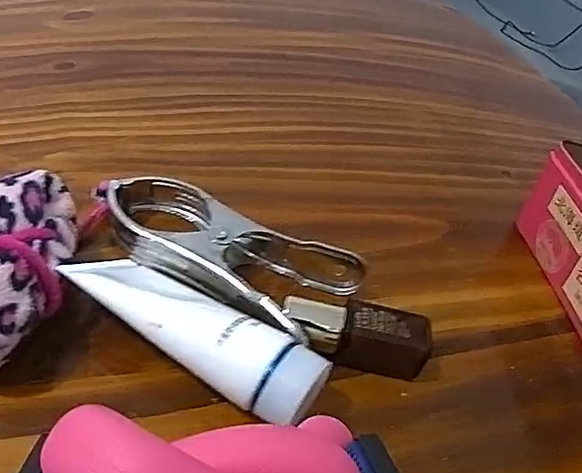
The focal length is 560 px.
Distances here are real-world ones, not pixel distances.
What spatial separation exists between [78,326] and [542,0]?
5.371ft

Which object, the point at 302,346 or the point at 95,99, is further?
the point at 95,99

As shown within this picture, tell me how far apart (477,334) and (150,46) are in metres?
0.312

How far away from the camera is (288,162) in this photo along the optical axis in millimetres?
309

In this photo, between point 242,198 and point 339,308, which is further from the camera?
point 242,198

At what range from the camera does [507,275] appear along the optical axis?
10.90 inches

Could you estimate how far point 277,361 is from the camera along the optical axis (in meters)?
0.170

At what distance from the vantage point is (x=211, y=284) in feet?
0.674

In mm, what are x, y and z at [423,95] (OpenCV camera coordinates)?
(107, -112, 425)

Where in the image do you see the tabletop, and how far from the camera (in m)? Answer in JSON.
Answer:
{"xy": [202, 73], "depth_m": 0.377}

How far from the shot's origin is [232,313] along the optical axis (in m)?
0.184

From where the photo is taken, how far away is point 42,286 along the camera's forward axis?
178 millimetres

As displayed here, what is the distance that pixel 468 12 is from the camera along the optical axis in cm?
148.0

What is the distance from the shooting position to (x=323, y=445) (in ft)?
0.317

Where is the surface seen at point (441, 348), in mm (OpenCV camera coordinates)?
(65, 46, 228)

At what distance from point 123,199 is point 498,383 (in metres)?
0.181

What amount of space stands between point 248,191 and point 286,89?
0.127 meters

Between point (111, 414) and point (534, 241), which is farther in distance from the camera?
point (534, 241)
